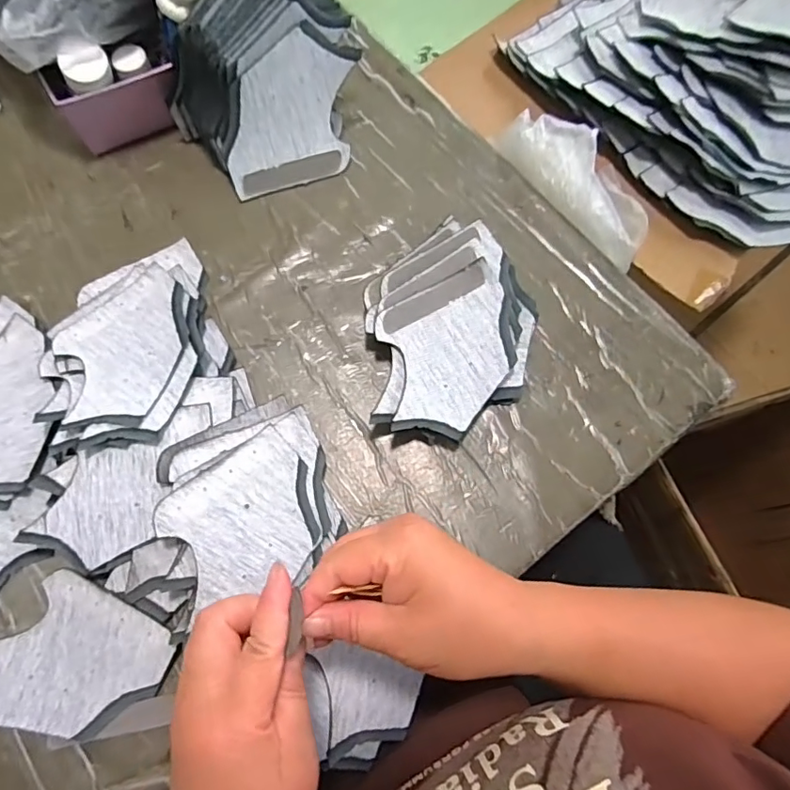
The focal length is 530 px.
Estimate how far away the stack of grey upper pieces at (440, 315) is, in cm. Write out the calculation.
Edges: (450, 218), (451, 440)
Actual size ≈ 17.5 cm
Apparent size = sqrt((451 - 450)^2 + (440 - 218)^2) = 222 px
Depth = focal length * actual size / apparent size = 530 * 17.5 / 222 = 41.8 cm
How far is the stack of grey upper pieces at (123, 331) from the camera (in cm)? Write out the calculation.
Edges: (39, 416), (220, 332)
Actual size ≈ 15.6 cm
Apparent size = sqrt((220 - 39)^2 + (416 - 332)^2) = 200 px
Depth = focal length * actual size / apparent size = 530 * 15.6 / 200 = 41.3 cm
